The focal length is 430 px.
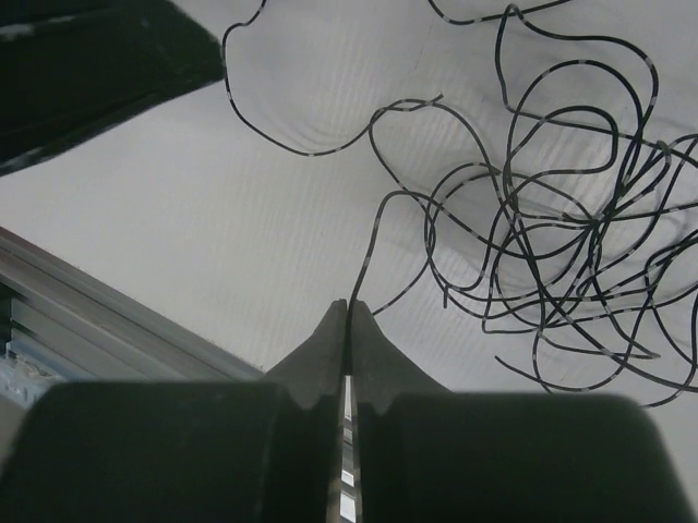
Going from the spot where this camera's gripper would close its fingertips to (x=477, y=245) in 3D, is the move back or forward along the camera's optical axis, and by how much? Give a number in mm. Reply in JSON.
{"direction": "forward", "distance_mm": 54}

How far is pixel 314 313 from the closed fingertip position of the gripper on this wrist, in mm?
98

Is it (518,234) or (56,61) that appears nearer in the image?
(56,61)

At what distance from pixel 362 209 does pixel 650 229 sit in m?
0.127

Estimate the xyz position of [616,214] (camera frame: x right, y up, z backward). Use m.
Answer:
(0.114, 0.023, -0.180)

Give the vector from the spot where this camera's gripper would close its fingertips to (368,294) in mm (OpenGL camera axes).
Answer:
(11, 3, -81)

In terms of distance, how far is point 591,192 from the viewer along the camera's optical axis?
0.181 meters

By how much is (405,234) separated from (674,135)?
117 millimetres

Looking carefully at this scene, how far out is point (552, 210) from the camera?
188 mm

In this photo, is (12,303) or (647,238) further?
(12,303)

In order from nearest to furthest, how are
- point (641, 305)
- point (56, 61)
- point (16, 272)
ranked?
point (56, 61) < point (641, 305) < point (16, 272)

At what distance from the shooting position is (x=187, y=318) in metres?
0.279

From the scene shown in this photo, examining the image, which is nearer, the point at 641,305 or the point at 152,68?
the point at 152,68

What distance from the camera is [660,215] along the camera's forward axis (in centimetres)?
17.5

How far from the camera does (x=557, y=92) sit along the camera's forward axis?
17.4 cm

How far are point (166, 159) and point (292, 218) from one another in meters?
0.085

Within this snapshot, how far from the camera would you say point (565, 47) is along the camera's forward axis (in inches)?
6.65

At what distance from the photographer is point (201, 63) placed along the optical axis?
0.122 metres

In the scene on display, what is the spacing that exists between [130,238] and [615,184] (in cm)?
27.2

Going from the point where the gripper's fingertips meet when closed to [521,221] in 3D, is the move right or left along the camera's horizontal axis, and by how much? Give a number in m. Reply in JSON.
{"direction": "right", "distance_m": 0.080}

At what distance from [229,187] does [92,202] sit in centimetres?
10.7

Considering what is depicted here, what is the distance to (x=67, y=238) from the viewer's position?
0.960ft

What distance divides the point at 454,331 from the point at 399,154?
94 mm

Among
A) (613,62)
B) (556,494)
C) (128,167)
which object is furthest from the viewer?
(128,167)

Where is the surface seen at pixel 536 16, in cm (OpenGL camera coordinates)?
(7.5, 10.1, -16.9)

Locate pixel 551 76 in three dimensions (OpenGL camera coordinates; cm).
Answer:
(8.3, 7.8, -17.4)

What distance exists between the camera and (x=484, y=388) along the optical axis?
0.739ft
